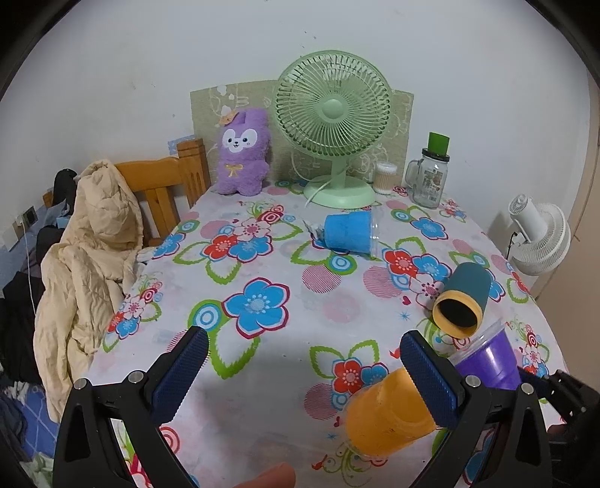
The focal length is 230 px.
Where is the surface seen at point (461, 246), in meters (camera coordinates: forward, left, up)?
(0.384, -0.322, 0.030)

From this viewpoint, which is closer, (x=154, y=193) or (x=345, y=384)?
(x=345, y=384)

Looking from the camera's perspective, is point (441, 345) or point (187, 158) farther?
point (187, 158)

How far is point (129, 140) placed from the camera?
0.505m

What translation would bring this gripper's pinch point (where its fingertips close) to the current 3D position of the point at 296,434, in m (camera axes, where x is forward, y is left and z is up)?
(0.035, 0.004, -0.120)

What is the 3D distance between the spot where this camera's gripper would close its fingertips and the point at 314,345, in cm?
12.5

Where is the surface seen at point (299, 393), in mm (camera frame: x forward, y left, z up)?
(198, 2, -128)

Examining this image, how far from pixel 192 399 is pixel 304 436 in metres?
0.116

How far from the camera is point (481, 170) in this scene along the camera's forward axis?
1.815 feet

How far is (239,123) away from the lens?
48.2 cm

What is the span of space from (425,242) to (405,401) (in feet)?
1.134

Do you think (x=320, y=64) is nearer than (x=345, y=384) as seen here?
No

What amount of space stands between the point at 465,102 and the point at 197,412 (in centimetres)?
88.6

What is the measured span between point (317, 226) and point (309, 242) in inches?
1.57

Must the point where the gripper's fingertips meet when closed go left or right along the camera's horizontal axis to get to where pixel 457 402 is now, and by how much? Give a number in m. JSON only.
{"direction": "right", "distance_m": 0.054}

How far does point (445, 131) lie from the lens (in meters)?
0.498

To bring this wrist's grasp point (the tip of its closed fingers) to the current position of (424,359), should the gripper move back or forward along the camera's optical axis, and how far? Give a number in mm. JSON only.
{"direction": "back", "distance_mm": 48}

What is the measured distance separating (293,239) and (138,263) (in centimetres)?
51.6

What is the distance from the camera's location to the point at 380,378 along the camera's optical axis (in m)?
0.206

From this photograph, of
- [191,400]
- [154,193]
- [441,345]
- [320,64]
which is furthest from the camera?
[154,193]

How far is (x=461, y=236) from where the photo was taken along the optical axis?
41.5 cm

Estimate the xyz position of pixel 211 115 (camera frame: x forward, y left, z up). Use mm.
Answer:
(501, 247, 399)

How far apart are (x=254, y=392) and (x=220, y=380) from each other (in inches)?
1.52

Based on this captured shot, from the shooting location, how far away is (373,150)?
1.841ft

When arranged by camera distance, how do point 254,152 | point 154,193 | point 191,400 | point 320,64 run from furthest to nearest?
point 154,193 > point 254,152 > point 320,64 > point 191,400

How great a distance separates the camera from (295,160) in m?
0.592

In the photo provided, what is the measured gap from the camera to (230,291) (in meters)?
0.302
